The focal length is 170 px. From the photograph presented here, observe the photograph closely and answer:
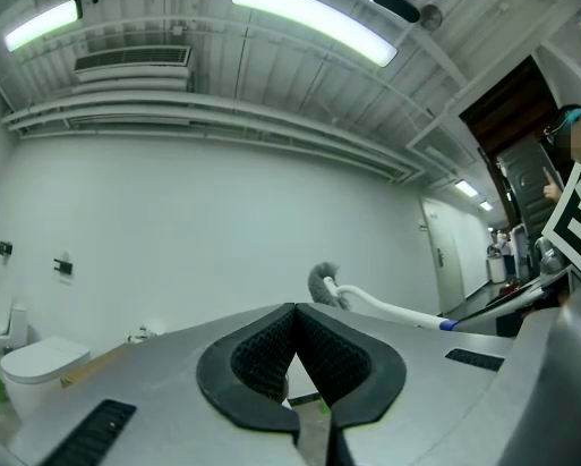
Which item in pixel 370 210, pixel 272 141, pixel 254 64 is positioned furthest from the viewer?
pixel 370 210

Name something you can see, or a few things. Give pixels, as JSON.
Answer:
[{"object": "brush", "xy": [376, 302]}]

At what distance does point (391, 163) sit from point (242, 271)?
86.11 inches

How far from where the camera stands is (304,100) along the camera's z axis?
1481 millimetres

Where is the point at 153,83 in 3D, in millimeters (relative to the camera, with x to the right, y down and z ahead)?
(-1160, -1230, 889)

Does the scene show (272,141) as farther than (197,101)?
Yes

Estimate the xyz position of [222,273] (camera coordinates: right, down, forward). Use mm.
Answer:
(-515, 316, 1247)

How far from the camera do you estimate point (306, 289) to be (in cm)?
143.1

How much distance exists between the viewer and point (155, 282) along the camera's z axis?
1.048m

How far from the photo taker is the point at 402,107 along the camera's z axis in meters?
1.435

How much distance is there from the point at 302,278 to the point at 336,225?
2.194 feet

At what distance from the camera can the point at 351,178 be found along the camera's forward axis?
2.061 metres

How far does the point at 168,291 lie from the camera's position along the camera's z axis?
1065mm

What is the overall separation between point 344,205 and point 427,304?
71.81 inches

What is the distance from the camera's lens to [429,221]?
2522 mm

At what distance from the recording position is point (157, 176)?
4.089 ft

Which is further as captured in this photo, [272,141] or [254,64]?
[272,141]

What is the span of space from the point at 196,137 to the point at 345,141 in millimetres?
1621
